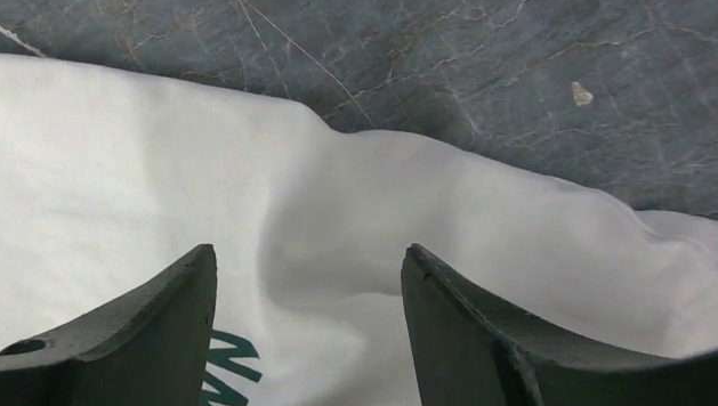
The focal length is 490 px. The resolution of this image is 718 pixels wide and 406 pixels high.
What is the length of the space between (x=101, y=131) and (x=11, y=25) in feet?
0.184

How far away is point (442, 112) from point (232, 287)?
0.353ft

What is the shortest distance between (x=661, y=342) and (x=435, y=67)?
5.27 inches

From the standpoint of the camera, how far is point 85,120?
0.617ft

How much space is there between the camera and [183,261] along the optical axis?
12.3 centimetres

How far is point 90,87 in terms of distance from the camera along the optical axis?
186 mm

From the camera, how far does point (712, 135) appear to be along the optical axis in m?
0.193

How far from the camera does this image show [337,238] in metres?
0.196

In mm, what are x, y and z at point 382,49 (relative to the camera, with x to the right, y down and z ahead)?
(9, -58, 188)

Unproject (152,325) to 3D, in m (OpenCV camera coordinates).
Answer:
(-0.037, 0.022, 0.085)

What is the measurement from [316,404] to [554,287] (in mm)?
103

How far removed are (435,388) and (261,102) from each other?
0.397ft

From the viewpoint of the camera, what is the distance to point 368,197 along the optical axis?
194 millimetres

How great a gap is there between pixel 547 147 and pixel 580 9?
0.051 meters

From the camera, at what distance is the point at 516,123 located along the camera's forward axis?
0.629ft

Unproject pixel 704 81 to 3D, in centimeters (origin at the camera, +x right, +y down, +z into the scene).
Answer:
(12.6, -4.5, 19.1)

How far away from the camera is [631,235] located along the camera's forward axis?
19.1 cm

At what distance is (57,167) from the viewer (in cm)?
19.1
